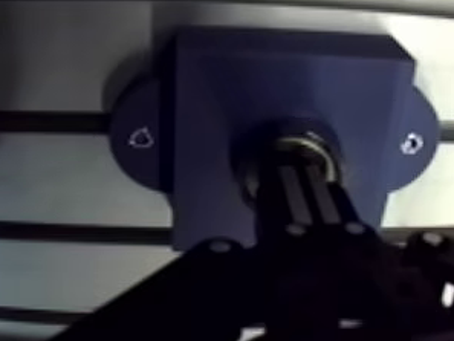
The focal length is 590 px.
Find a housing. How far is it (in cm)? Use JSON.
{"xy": [222, 84], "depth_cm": 17.5}
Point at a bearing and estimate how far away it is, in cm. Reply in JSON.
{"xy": [291, 133], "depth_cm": 17.8}
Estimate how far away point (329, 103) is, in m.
0.178
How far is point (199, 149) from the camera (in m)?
0.185
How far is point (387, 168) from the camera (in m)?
0.190
